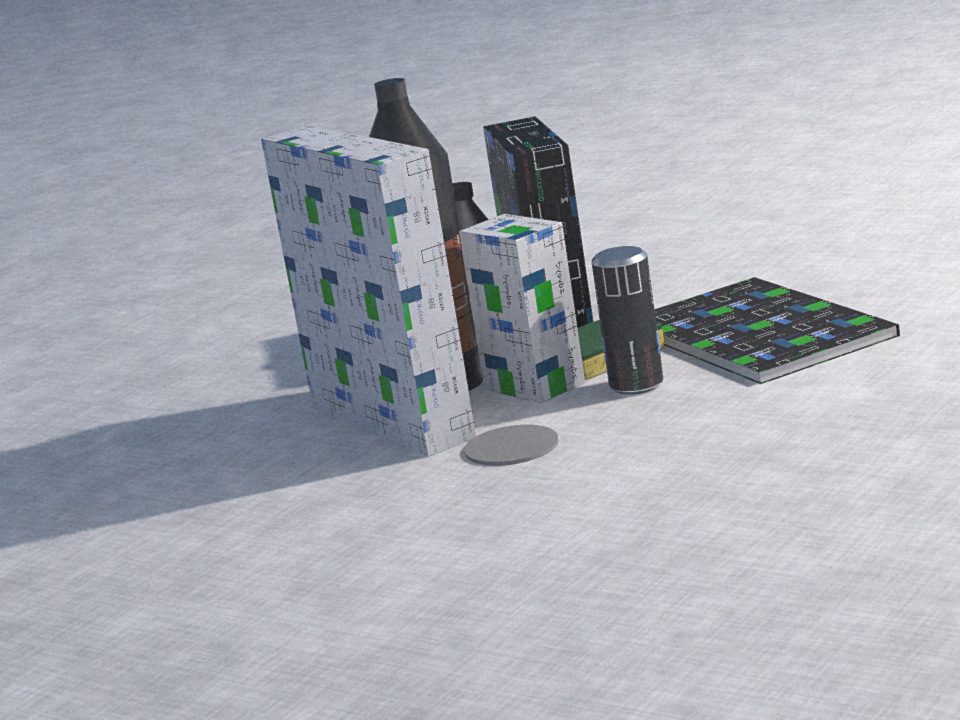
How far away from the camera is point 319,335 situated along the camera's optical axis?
1.995 m

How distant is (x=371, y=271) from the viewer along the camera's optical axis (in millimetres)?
1865

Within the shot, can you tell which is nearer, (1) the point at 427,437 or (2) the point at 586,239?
(1) the point at 427,437

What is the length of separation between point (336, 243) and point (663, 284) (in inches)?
19.32

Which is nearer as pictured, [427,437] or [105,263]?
[427,437]

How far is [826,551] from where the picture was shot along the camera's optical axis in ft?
5.162

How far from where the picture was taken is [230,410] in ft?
6.855

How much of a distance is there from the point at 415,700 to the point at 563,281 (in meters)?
0.617

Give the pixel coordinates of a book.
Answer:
[767,329]

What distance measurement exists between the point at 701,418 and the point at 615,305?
139mm

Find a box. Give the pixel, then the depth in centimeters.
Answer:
[522, 307], 194.3 centimeters

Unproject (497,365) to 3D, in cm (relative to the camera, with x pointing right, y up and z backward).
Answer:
(1.7, -0.5, -200.2)

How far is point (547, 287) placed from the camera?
1.953 metres

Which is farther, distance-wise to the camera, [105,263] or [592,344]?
[105,263]

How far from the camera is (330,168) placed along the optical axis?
6.133 ft

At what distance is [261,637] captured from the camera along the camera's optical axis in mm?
1583

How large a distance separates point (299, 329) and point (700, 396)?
1.323 feet

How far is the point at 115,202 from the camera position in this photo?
3.039m

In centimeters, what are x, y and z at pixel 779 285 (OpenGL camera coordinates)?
(31.4, 7.8, -215.7)
